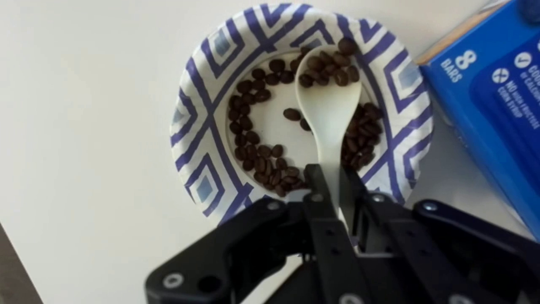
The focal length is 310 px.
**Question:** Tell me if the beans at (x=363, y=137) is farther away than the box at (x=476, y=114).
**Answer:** Yep.

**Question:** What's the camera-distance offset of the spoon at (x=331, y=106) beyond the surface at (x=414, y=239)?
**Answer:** 80 mm.

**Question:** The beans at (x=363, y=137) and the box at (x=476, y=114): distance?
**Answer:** 62 mm.

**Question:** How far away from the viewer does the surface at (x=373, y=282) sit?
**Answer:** 85 mm.

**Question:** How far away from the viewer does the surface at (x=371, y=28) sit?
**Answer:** 158 mm.

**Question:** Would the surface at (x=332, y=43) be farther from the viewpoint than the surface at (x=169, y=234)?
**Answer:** Nope.

